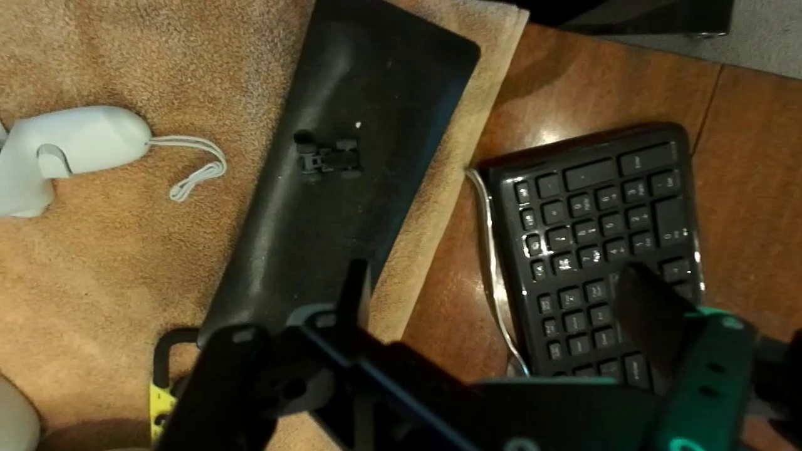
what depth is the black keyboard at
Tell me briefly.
31.5 centimetres.
